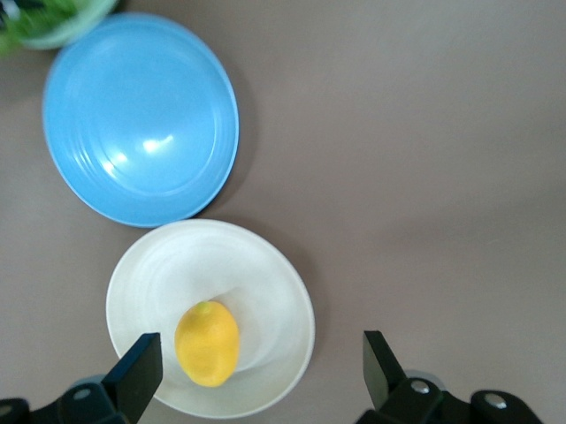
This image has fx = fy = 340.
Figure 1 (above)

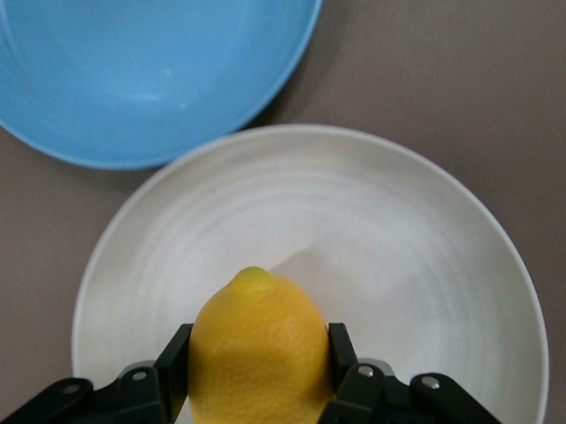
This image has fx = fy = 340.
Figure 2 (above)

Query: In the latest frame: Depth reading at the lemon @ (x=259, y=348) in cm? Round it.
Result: 12 cm
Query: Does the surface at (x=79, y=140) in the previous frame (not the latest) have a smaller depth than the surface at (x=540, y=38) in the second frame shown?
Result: No
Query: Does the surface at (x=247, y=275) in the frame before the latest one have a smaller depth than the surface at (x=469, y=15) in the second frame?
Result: No
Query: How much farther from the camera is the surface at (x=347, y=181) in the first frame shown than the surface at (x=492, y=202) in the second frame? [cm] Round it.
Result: 16 cm
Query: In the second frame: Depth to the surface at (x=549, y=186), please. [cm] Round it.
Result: 18 cm
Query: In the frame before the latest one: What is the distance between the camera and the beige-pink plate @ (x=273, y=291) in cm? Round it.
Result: 36 cm
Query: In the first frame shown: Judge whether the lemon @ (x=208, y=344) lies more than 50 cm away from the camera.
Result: No
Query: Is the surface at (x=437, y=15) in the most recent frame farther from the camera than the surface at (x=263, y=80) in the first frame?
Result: No
